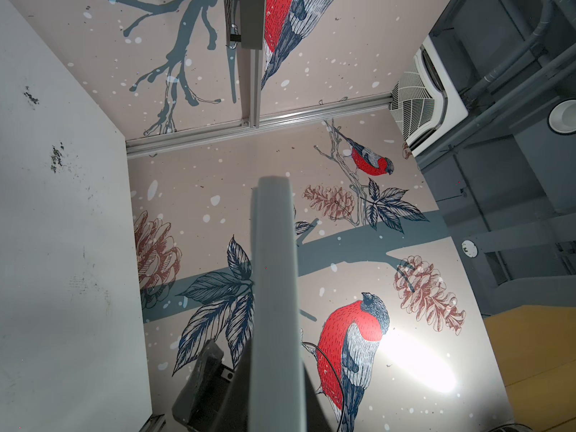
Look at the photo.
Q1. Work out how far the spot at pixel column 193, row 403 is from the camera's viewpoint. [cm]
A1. 22.0 cm.

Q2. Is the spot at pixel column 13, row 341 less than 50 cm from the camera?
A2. Yes.

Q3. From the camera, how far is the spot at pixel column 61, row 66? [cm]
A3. 44.9 cm.

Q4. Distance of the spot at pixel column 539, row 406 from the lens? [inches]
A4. 34.5 in.

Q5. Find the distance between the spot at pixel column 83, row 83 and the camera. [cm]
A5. 53.0 cm.

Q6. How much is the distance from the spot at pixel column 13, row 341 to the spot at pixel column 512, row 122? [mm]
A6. 2761 mm.

